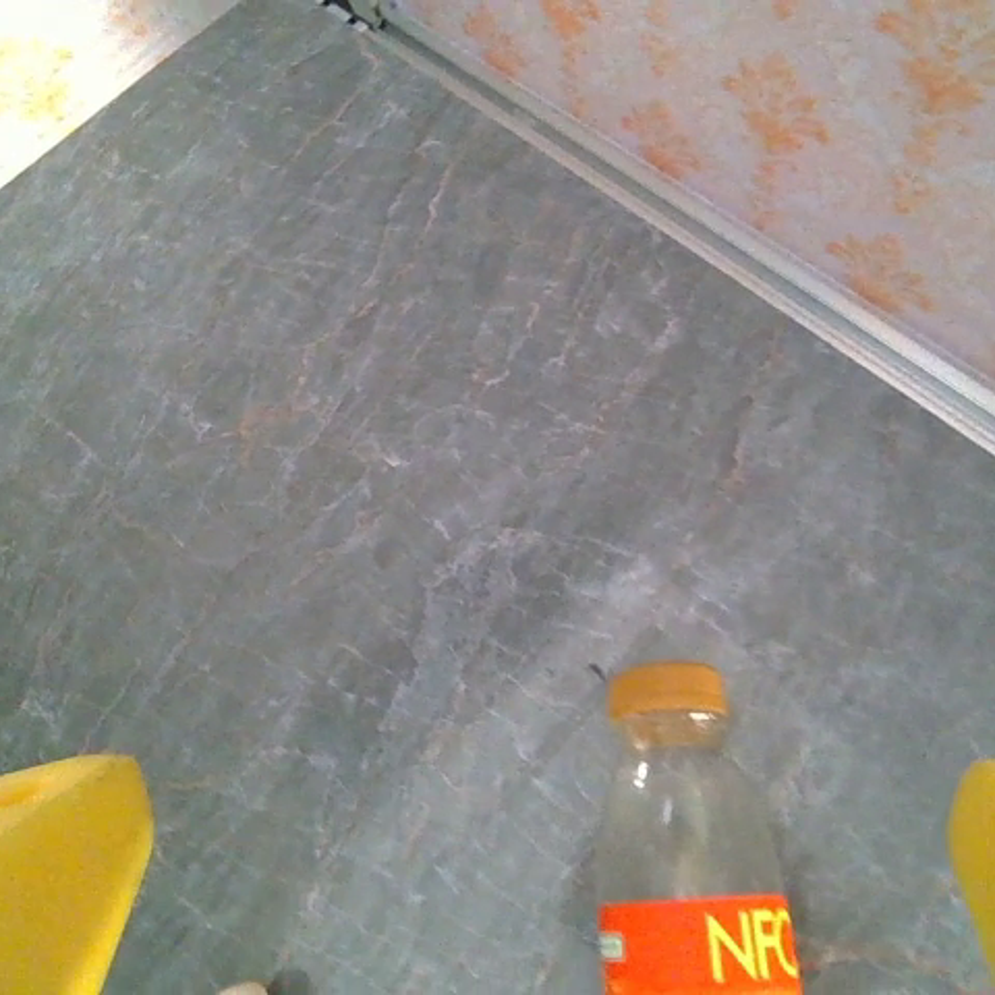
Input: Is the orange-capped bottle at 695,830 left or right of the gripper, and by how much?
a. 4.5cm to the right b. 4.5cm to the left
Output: a
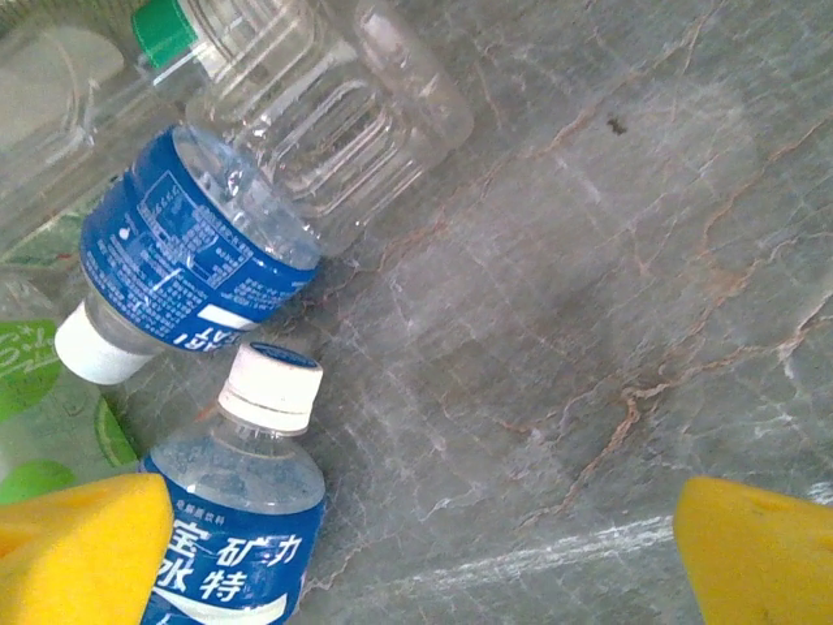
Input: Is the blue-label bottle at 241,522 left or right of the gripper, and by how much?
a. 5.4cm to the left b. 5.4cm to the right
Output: a
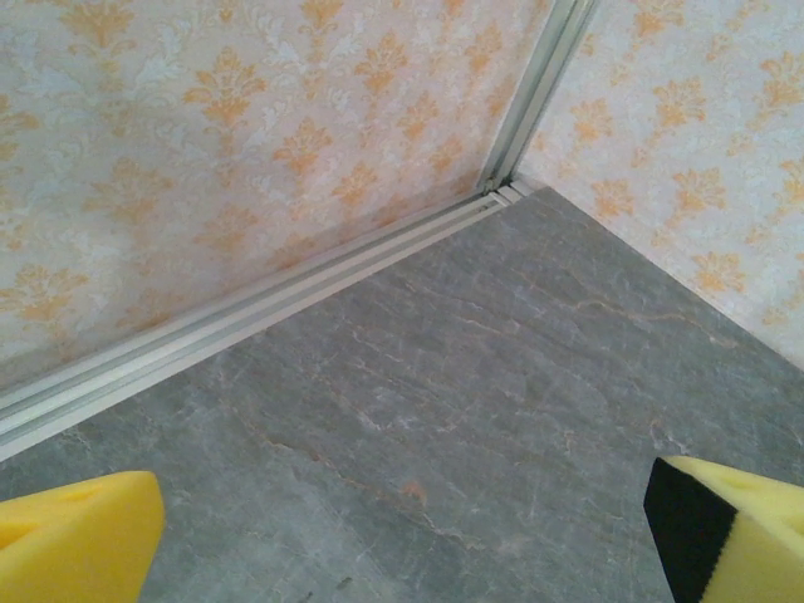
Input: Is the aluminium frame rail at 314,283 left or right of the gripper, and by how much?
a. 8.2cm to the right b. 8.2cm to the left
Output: b
